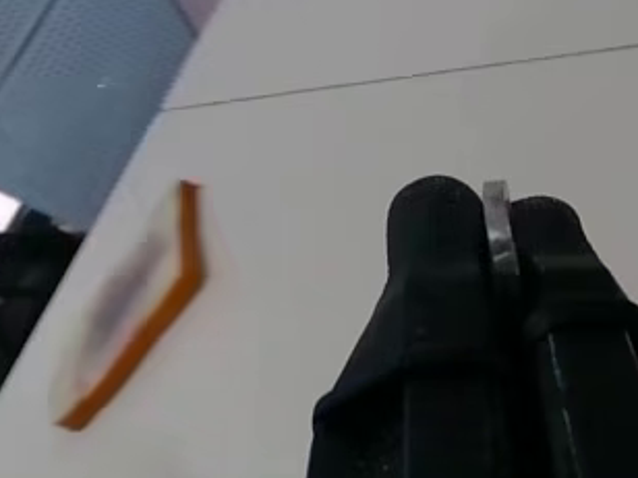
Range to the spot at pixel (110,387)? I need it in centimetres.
46.6 centimetres
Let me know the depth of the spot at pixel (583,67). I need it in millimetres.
252 millimetres
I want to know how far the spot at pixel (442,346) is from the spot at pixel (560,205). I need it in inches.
1.4 inches
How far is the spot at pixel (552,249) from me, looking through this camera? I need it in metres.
0.082 metres
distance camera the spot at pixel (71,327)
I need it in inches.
23.6 inches
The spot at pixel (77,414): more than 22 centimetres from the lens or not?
yep
